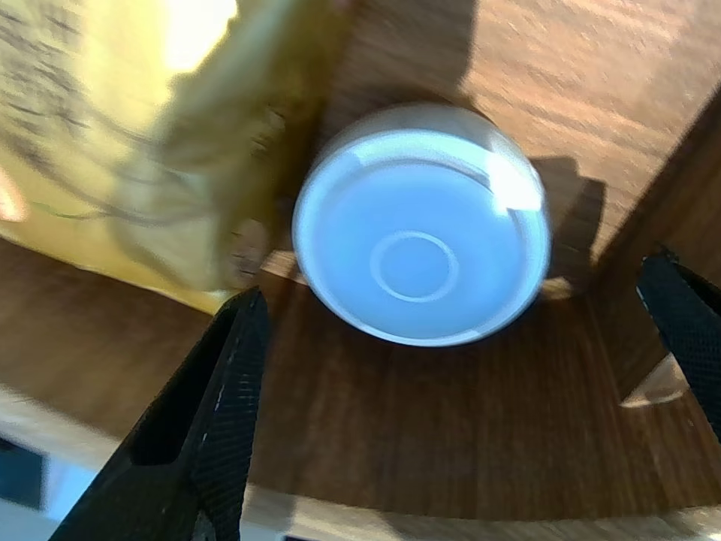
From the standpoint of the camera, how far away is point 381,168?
13.8cm

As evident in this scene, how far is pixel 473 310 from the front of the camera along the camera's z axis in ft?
0.508

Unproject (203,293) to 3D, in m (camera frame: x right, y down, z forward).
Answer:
(-0.052, 0.008, 0.163)

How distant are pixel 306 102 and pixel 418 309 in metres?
0.078

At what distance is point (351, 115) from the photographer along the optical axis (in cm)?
18.1

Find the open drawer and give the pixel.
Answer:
[426,442]

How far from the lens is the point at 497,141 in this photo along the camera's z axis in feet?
0.463

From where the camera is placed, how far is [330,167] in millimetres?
141

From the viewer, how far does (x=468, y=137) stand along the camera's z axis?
0.434 ft

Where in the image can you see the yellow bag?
(88, 128)

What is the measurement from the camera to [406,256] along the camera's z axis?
150 mm

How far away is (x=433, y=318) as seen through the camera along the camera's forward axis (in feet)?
0.525

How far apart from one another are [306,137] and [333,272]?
2.04 inches

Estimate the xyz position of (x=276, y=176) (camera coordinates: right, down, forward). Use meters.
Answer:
(-0.028, -0.032, 0.165)

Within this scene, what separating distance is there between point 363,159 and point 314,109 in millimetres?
44

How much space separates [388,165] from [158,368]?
0.367 ft

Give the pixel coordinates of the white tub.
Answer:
[419, 232]
